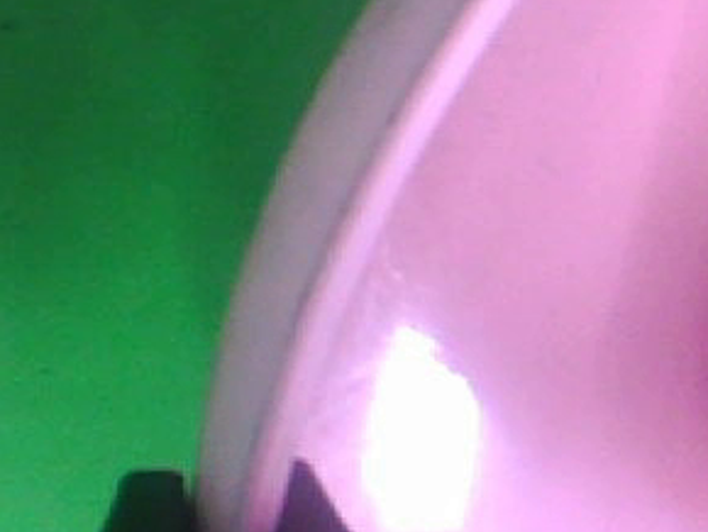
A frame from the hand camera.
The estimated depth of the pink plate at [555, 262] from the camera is 14.2 centimeters.
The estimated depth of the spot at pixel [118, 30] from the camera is 17.1 centimeters.
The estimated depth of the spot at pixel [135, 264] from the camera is 18.4 centimeters.
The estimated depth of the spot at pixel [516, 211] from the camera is 13.5 centimeters.
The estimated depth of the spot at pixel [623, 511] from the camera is 16.0 centimeters.
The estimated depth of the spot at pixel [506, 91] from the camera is 12.7 centimeters.
